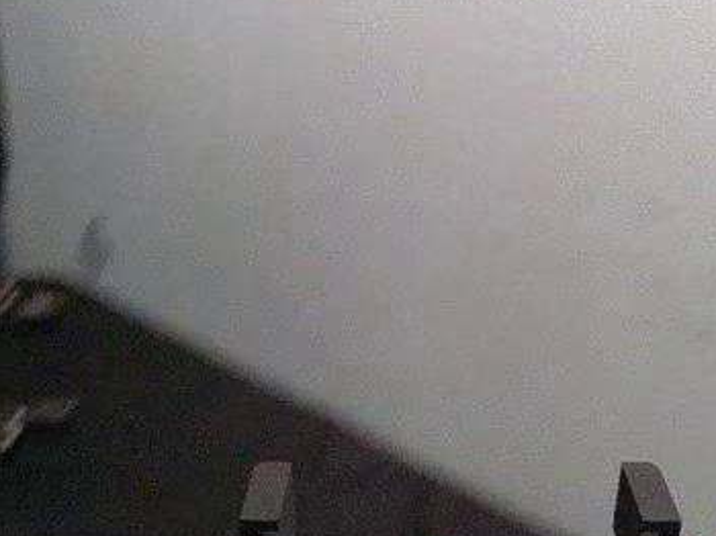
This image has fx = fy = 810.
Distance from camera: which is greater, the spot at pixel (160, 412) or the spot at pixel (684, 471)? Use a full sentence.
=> Out of the spot at pixel (160, 412) and the spot at pixel (684, 471), the one further from the camera is the spot at pixel (160, 412).
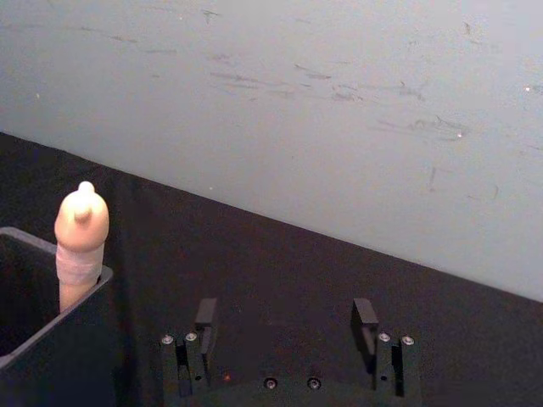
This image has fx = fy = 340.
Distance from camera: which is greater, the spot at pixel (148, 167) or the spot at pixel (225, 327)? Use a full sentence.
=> Out of the spot at pixel (148, 167) and the spot at pixel (225, 327), the one further from the camera is the spot at pixel (148, 167).
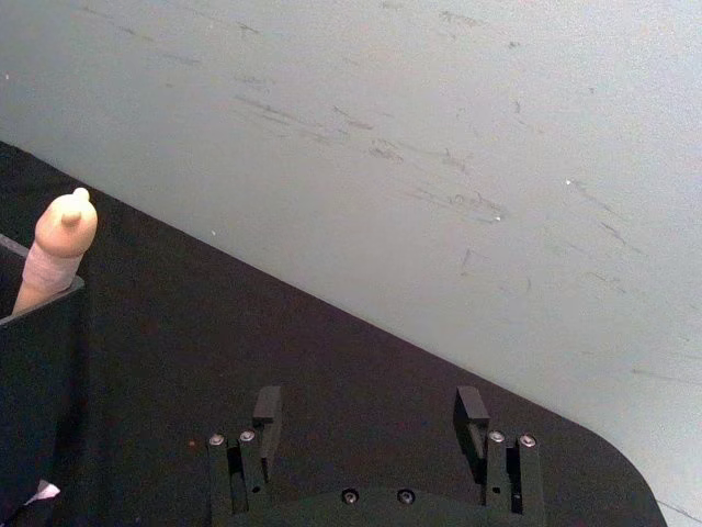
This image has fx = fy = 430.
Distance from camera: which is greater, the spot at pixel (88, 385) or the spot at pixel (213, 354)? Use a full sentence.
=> Out of the spot at pixel (88, 385) and the spot at pixel (213, 354), the one further from the camera is the spot at pixel (213, 354).
